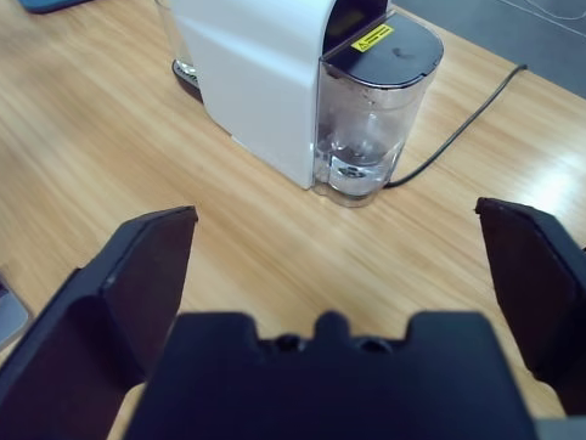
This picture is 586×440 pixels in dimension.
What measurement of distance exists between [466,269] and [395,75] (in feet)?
0.703

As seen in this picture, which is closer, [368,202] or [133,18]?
[368,202]

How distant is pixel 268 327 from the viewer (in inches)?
13.17

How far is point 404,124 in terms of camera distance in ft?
1.053

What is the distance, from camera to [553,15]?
82.70 inches

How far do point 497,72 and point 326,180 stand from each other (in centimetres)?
37.6

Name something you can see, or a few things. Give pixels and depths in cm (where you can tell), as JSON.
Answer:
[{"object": "cable", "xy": [466, 125]}, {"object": "machine", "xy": [258, 40], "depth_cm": 31.1}]

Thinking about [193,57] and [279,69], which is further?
[193,57]

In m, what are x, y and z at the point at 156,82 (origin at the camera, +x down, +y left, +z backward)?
(-0.188, 0.185, -0.518)

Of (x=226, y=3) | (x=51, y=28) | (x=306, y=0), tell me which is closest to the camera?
(x=306, y=0)

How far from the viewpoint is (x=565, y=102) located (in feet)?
1.657

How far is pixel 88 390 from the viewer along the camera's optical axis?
7.6 centimetres

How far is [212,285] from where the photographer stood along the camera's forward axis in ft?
1.174

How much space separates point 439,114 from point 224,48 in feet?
0.996

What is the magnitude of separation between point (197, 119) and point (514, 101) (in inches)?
17.77

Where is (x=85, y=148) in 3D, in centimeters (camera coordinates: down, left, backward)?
(-8.3, 24.2, -45.1)

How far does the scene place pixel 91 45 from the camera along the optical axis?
0.560 metres

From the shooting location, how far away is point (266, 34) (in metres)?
0.299
